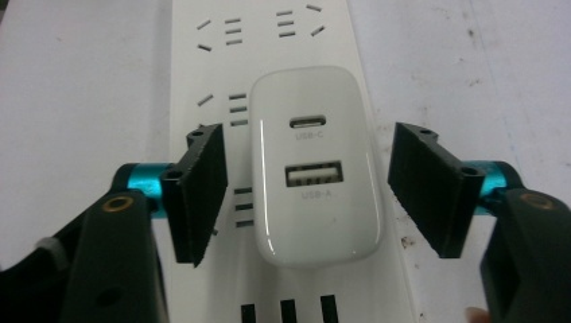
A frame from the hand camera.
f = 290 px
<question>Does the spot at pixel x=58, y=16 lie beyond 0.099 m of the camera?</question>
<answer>yes</answer>
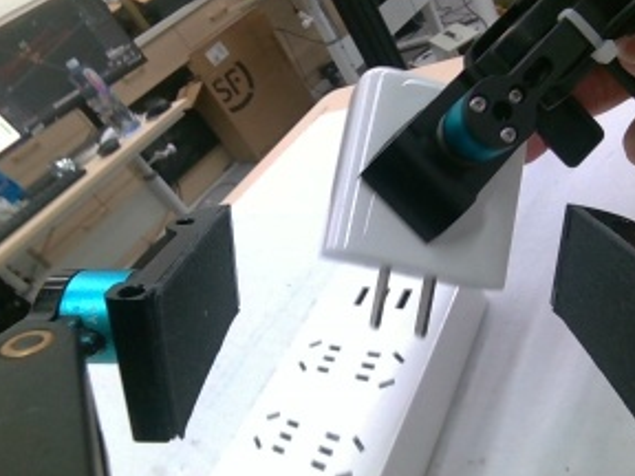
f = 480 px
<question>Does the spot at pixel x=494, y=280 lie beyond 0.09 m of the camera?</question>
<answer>yes</answer>
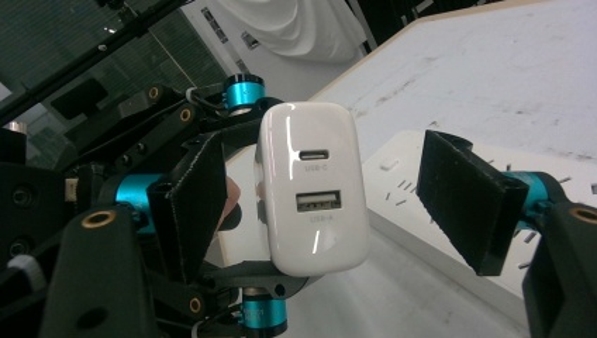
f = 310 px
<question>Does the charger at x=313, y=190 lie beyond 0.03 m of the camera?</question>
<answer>yes</answer>
